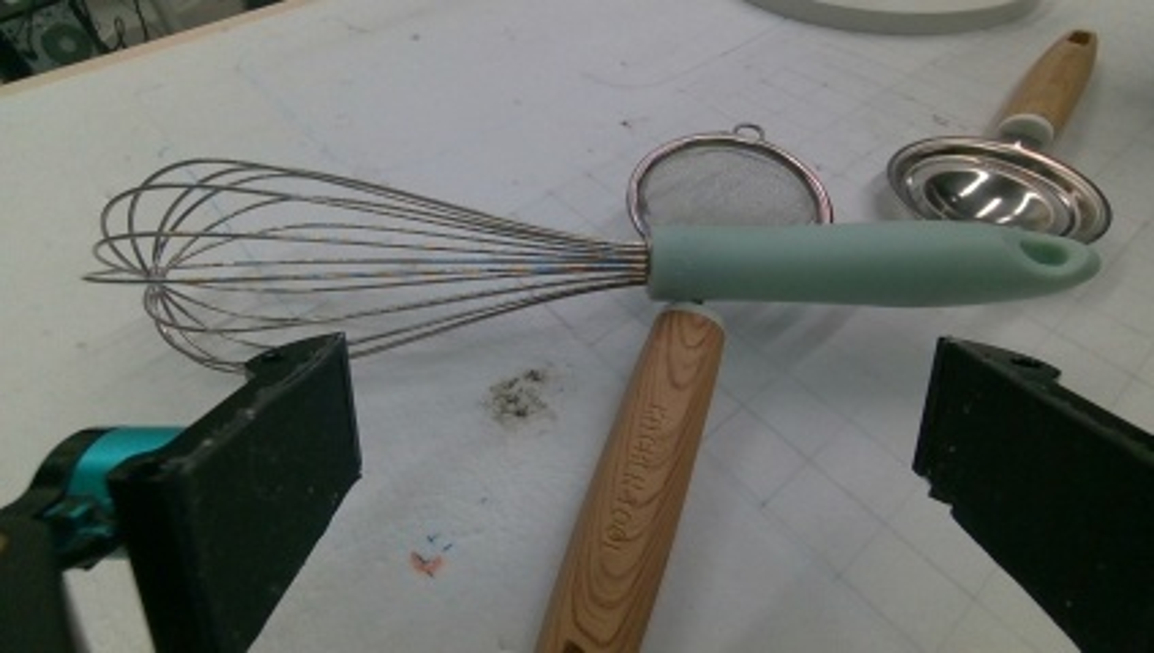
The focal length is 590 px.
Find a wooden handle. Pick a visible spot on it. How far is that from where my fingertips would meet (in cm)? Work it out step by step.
Where the fingertips would meet: at (627, 364), depth ≈ 11.4 cm
Wooden handle: at (608, 583), depth ≈ 12.9 cm
Forward = object depth − fingertip depth = 12.9 − 11.4 = 1.5 cm
Right of the fingertips ≈ -0.3 cm
Down from the fingertips ≈ 4.9 cm
Distance = √(forward² + right² + down²) = √(1.5² + (-0.3)² + 4.9²) = 5.1 cm
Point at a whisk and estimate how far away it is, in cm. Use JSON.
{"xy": [273, 254], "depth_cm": 22.8}
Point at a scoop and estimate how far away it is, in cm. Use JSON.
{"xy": [964, 180], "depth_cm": 22.8}
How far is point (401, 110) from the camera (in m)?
0.293
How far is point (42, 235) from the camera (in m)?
0.239
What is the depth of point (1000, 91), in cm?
28.9
